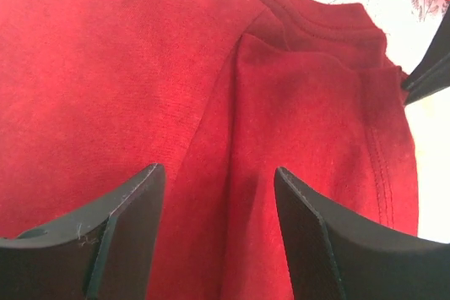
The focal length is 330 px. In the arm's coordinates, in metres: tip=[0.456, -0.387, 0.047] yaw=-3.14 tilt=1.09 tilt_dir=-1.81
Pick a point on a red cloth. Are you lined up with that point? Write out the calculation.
Red cloth: at (133, 46)
Spot straight below the gripper: (200, 173)
Error right in the image ≈ -0.037 m
Error up in the image ≈ 0.060 m
Image right, in the arm's axes = (cos(yaw), sin(yaw)) = (cos(-3.14), sin(-3.14)) = (-1.000, -0.002)
Image up, in the arm's axes = (-sin(yaw), cos(yaw)) = (0.002, -1.000)
Move = error right · image right + error up · image up = -0.037 · (-1.000, -0.002) + 0.060 · (0.002, -1.000) = (0.037, -0.060) m
Goal = tip + move = (0.456, -0.387) + (0.037, -0.060) = (0.493, -0.447) m
Length of the move = √(0.037² + (-0.060)²) = 0.070 m
Lined up (within 0.02 m)? 0.070 ≥ 0.02, so no
